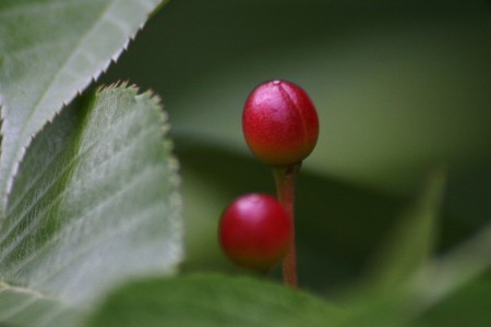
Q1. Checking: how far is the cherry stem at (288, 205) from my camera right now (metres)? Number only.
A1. 0.154

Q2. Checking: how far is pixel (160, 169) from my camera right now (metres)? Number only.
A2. 0.135

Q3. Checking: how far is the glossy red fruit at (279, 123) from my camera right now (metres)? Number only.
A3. 0.154

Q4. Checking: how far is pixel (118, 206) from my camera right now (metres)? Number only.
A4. 0.137

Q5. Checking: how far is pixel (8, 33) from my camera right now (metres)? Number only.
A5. 0.177

